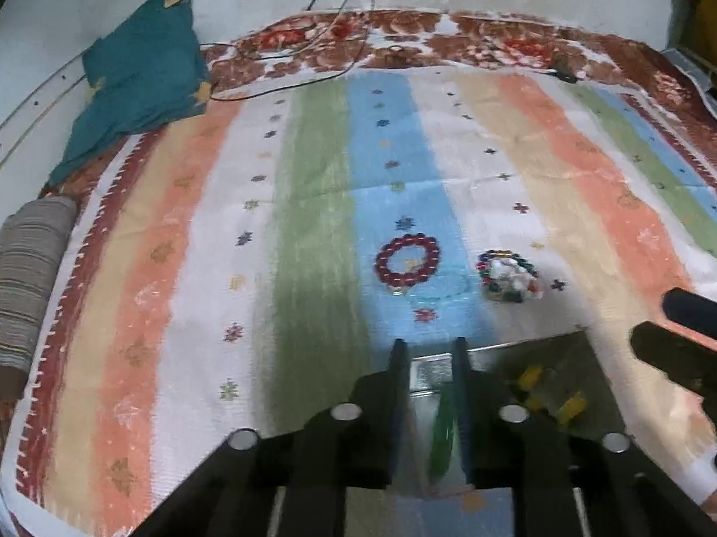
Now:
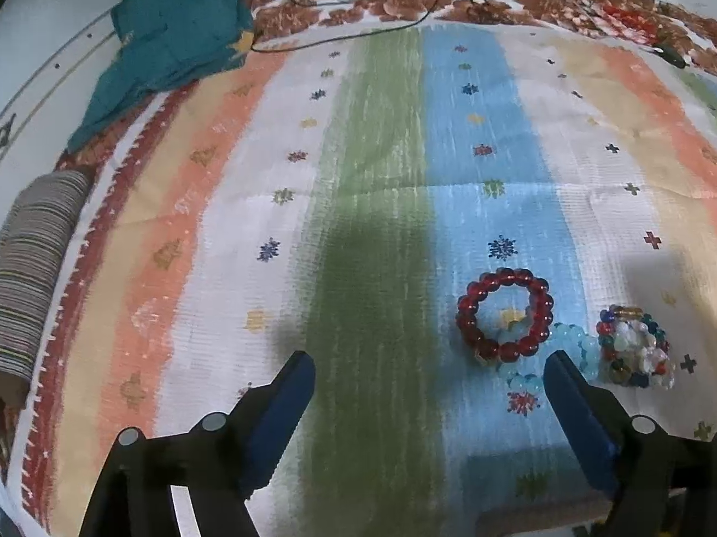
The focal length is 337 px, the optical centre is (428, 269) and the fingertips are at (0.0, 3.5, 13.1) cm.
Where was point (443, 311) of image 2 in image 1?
[365, 263]
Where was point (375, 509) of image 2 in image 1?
[325, 391]
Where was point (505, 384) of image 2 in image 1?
[411, 305]
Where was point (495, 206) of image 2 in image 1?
[399, 198]
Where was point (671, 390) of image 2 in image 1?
[543, 301]
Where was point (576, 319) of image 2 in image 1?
[459, 261]
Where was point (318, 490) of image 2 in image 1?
[285, 385]
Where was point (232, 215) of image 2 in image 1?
[213, 221]
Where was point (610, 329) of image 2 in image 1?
[486, 265]
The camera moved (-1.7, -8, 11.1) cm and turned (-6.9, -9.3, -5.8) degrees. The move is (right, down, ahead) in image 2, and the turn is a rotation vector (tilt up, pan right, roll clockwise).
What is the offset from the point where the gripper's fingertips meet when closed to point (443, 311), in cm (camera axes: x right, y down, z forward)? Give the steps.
In image 1: (365, 263)
Lens distortion: small
Corrected for the turn = (365, 263) rotated by (6.9, 9.3, 5.8) degrees = (423, 219)
Parallax in y = 219 - 311 = -92 px
Pixels from centre = 219 - 269 = -50 px
Depth = (focal length * move down - pixels from centre * move ahead) / parallax = (337 * (-8) - (-50) * 11.1) / (-92) = (-2696 - (-555)) / (-92) = -2141 / (-92) = 23.3 cm
Right of the camera = (x - centre x) * depth / focal length = (443 - 428) * 23.3 / 337 = 1.0 cm
Down from the camera = (y - centre y) * depth / focal length = (311 - 269) * 23.3 / 337 = 2.9 cm
Offset = (right, down, depth) - fingertips = (1.0, 2.9, 23.3) - (0.0, 3.5, 13.1) = (1.0, -0.6, 10.2) cm
Between the fingers? no
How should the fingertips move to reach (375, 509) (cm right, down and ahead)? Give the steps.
In image 1: (325, 391)
Lens distortion: too large to triangulate
Depth ~ 16.3 cm
Right of the camera ~ -3.2 cm
Down from the camera ~ 14.5 cm
Offset = (right, down, depth) - fingertips = (-3.2, 14.5, 16.3) - (0.0, 3.5, 13.1) = (-3.2, 11.0, 3.2) cm
Between the fingers? no
